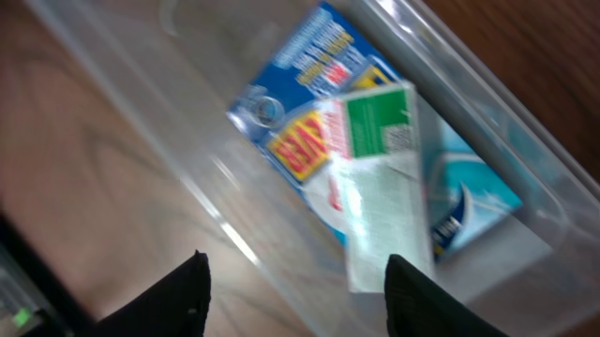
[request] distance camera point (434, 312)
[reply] 62 millimetres
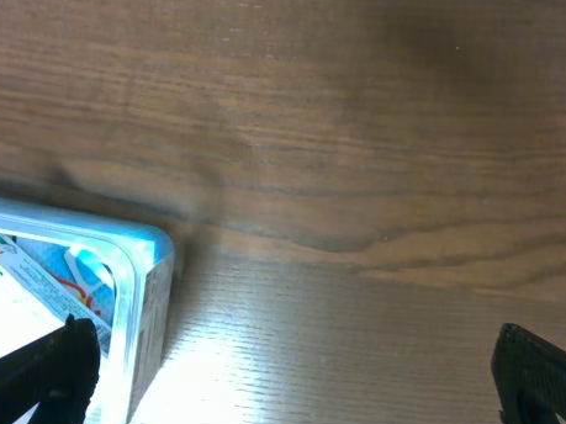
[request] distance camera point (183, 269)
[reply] 273 millimetres
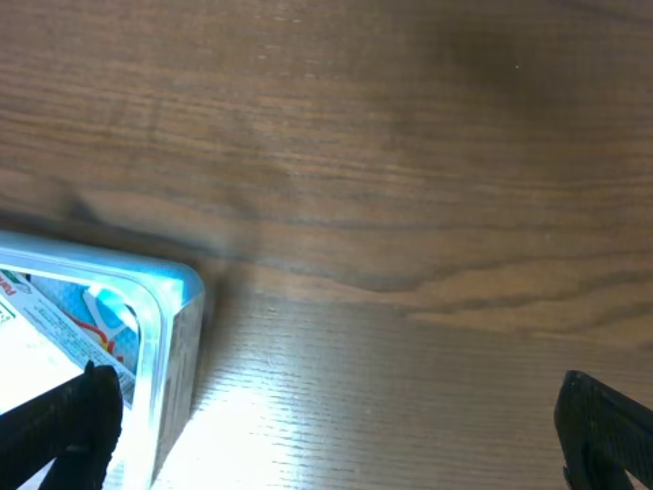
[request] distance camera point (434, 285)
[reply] 266 millimetres
